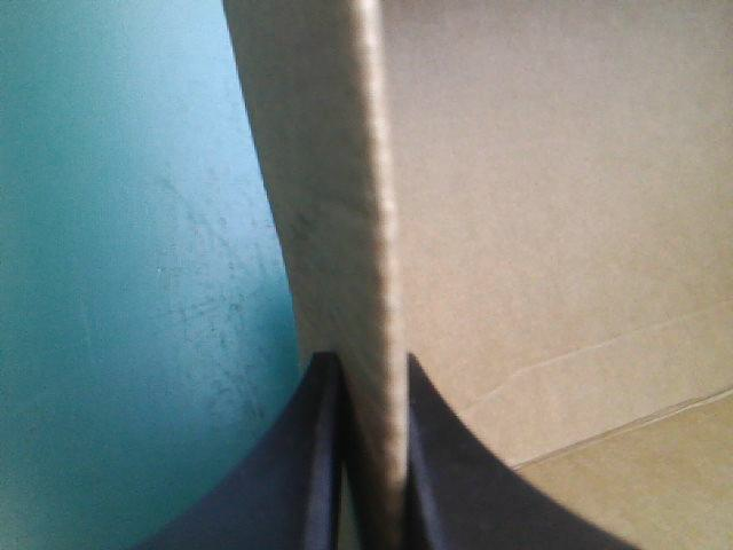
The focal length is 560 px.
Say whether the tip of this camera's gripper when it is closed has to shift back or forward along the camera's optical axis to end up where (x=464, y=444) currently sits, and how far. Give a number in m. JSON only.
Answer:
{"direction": "back", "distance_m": 0.039}

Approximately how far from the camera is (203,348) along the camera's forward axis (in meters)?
0.307

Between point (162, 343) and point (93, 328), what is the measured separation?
35mm

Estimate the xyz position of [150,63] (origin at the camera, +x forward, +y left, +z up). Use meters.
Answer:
(0.354, 0.131, 0.114)

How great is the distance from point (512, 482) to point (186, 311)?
267 millimetres

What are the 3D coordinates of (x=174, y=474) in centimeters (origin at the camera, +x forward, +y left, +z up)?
(28.5, 9.3, -11.4)

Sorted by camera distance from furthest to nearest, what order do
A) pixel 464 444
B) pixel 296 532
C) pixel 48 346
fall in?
pixel 48 346, pixel 464 444, pixel 296 532

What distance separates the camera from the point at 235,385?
0.305 m

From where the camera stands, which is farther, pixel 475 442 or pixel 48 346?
pixel 48 346

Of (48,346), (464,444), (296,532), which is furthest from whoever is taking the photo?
(48,346)

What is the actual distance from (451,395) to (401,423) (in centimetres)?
14.3

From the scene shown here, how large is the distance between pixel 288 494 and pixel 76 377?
26.1 cm

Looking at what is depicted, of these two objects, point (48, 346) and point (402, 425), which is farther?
point (48, 346)

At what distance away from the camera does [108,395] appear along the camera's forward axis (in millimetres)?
290

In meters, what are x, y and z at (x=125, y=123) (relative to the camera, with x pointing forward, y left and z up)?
(0.337, 0.139, 0.073)

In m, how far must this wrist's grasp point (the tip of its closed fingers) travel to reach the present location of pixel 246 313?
0.210

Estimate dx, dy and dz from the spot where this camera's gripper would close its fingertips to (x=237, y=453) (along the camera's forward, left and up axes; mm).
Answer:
(175, 66, -75)

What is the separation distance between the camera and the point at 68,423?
282 mm

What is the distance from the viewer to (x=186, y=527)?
2.47 inches

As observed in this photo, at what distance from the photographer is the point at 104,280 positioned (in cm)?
30.6

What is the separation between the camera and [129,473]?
0.281 metres

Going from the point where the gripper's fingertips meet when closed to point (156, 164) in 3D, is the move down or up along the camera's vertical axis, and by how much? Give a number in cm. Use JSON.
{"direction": "up", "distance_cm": 8.0}

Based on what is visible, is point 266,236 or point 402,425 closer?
point 402,425

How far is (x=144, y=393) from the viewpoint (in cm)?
29.3

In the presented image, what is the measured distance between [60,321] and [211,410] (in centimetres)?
9.1

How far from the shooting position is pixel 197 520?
0.064m

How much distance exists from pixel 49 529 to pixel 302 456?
25.5cm
